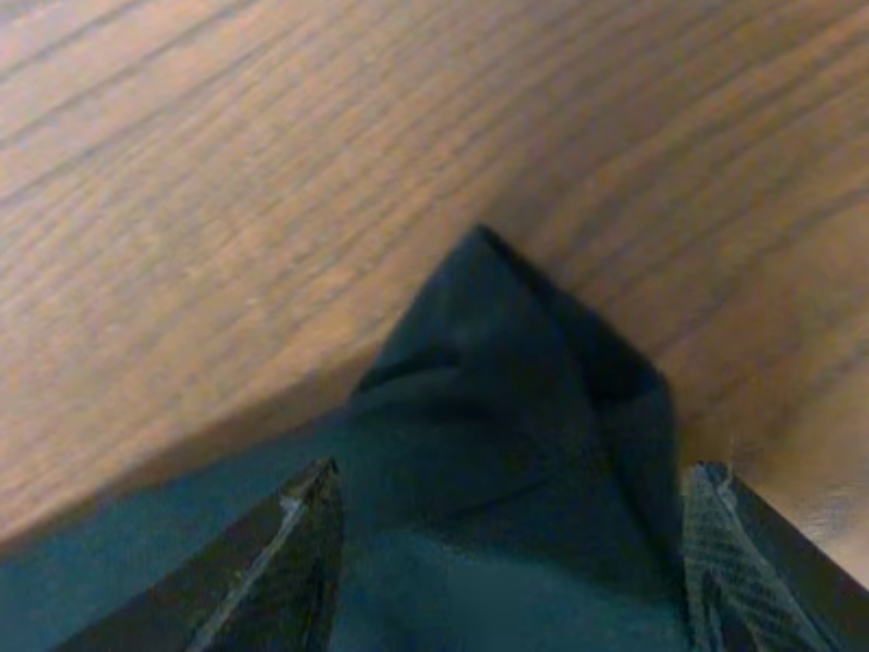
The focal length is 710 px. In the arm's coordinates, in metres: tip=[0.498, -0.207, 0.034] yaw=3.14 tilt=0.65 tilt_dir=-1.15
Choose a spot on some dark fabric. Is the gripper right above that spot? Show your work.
Dark fabric: at (500, 444)
Going straight down, the gripper lands at: (579, 473)
Gap right in the picture ≈ -0.015 m
Gap up in the picture ≈ 0.005 m
Picture right, in the arm's axes = (cos(yaw), sin(yaw)) = (cos(3.14), sin(3.14)) = (-1.000, 0.002)
Picture up, in the arm's axes = (-sin(yaw), cos(yaw)) = (-0.002, -1.000)
Move = gap right · picture right + gap up · picture up = -0.015 · (-1.000, 0.002) + 0.005 · (-0.002, -1.000) = (0.015, -0.005) m
New position = tip + move = (0.498, -0.207) + (0.015, -0.005) = (0.513, -0.212) m
Length of the move = √(0.015² + (-0.005)²) = 0.016 m
Lined up (within 0.02 m)? 0.016 < 0.02, so yes
